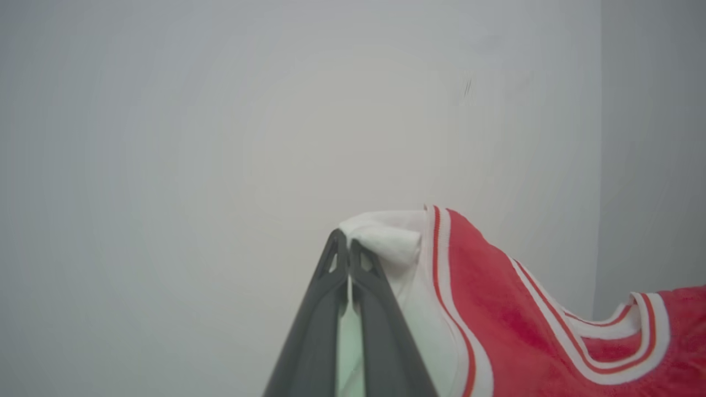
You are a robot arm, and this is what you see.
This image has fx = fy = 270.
[request] Tell me how far into the scene the point at (251, 152) sits, measured from the camera. (in centimetres) Number only.
[reply] 31.4
[request] How far is the point at (257, 149) from where the picture was taken? (in centimetres) Number only.
[reply] 31.4
[request] Using depth, how far is the point at (251, 152) from the point at (257, 149)? (in centimetres) Number only.
[reply] 0.8
